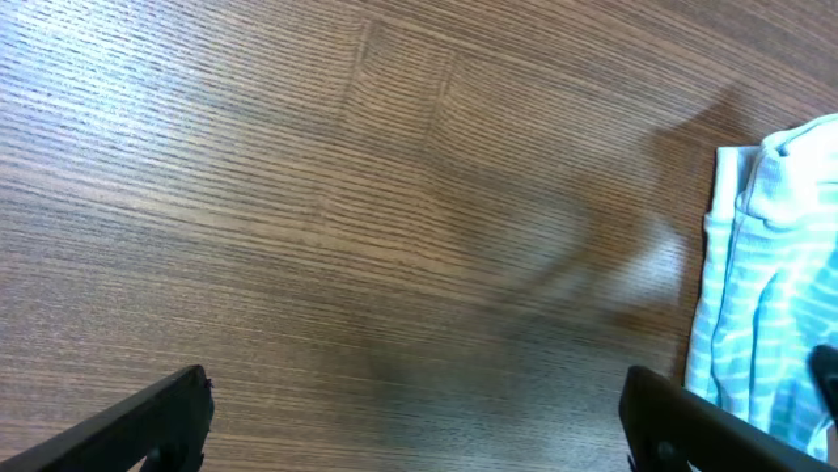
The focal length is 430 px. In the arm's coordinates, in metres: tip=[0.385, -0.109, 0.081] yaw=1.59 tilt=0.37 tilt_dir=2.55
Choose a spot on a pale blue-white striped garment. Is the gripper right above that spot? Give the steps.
Pale blue-white striped garment: pixel (766, 314)
Going straight down, the gripper lands at: (370, 281)
Error right in the picture ≈ 0.220 m
Error up in the picture ≈ -0.027 m
Picture right, in the arm's axes = (cos(yaw), sin(yaw)) = (cos(1.59), sin(1.59)) = (-0.019, 1.000)
Picture up, in the arm's axes = (-sin(yaw), cos(yaw)) = (-1.000, -0.019)
Move = error right * picture right + error up * picture up = 0.220 * (-0.019, 1.000) + (-0.027) * (-1.000, -0.019) = (0.023, 0.221) m
Goal = tip + move = (0.385, -0.109) + (0.023, 0.221) = (0.408, 0.112) m
Length of the move = sqrt(0.023^2 + 0.221^2) = 0.222 m
Lined up (within 0.02 m)? 0.222 >= 0.02, so no
